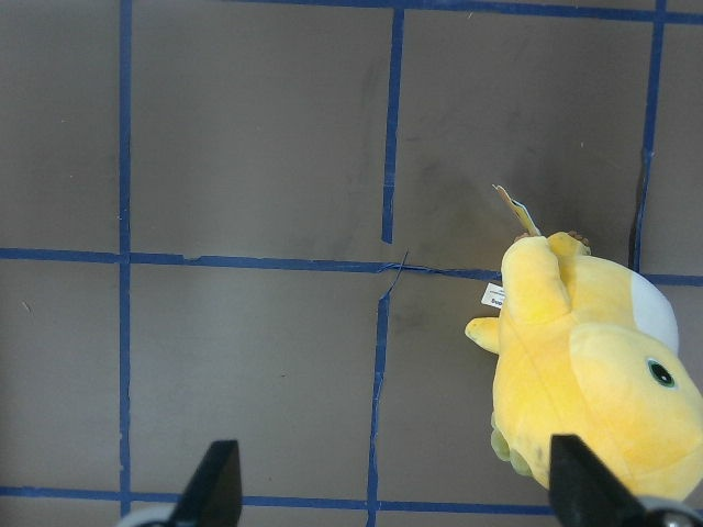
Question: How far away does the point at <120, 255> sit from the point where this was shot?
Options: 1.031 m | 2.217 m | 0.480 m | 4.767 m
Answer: 0.480 m

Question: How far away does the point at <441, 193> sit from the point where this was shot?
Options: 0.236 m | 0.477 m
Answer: 0.477 m

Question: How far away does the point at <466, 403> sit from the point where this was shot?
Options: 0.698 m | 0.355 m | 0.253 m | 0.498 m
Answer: 0.498 m

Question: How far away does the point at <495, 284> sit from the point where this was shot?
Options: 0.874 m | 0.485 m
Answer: 0.485 m

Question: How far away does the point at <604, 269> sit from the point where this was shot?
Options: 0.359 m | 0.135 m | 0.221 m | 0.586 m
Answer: 0.359 m

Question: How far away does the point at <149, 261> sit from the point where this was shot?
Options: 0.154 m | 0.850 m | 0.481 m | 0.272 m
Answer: 0.481 m

